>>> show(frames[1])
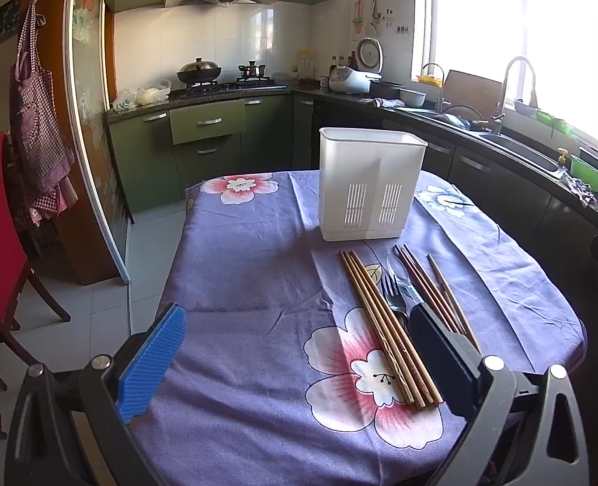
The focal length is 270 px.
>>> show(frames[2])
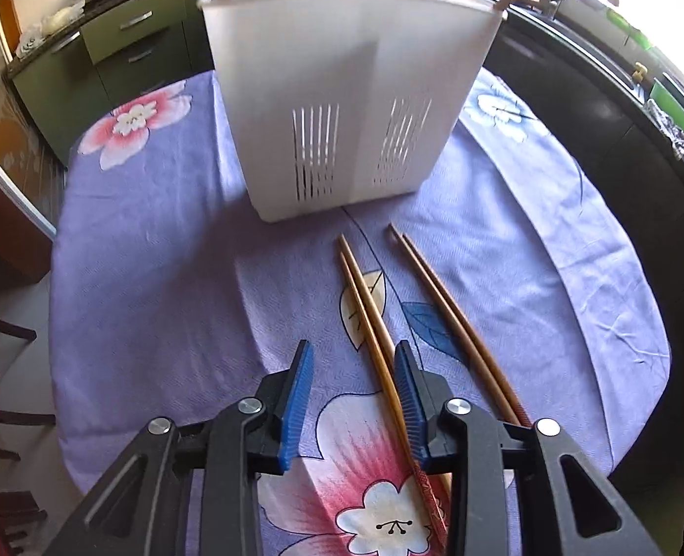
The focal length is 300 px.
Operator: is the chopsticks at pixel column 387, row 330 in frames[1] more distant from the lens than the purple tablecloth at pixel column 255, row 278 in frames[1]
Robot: no
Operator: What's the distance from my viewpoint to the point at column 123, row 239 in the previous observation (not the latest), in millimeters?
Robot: Somewhere near 1382 millimetres.
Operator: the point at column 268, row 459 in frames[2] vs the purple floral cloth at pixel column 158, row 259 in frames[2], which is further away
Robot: Farther: the purple floral cloth at pixel column 158, row 259 in frames[2]
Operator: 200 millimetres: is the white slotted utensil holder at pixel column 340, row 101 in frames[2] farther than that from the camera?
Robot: no
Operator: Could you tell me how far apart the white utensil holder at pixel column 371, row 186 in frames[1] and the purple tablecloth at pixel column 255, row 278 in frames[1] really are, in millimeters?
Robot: Around 195 millimetres.
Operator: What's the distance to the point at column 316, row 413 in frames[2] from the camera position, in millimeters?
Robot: That's 164 millimetres.
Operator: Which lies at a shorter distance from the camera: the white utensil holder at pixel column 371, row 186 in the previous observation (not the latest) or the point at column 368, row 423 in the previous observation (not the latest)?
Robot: The closer one is the point at column 368, row 423 in the previous observation (not the latest).
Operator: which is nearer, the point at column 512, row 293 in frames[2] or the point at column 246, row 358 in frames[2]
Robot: The closer one is the point at column 246, row 358 in frames[2].
